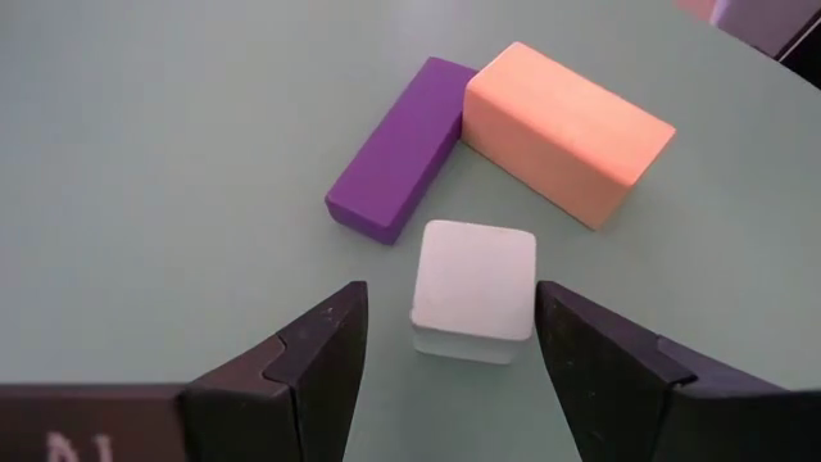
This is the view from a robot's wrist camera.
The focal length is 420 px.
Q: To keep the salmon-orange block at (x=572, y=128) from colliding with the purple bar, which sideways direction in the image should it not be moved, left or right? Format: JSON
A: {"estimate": "left"}
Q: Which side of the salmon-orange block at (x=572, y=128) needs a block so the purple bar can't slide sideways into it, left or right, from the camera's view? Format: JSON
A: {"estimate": "left"}
